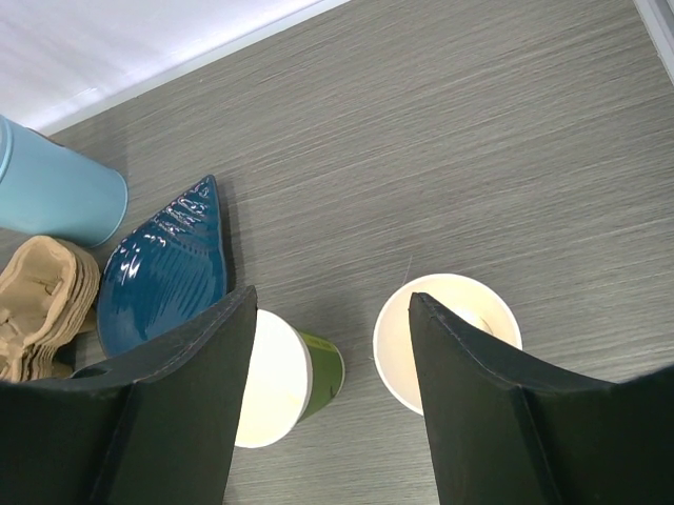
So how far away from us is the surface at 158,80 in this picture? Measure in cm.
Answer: Roughly 53.5cm from the viewpoint.
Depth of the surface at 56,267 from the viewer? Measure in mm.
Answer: 462mm.
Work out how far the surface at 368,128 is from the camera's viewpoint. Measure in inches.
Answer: I'd estimate 16.0in.
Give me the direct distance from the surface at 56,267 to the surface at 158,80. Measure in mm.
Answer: Straight line: 267mm.
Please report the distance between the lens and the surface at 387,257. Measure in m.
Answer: The camera is 0.369m from the surface at 387,257.
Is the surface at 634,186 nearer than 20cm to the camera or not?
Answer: No.
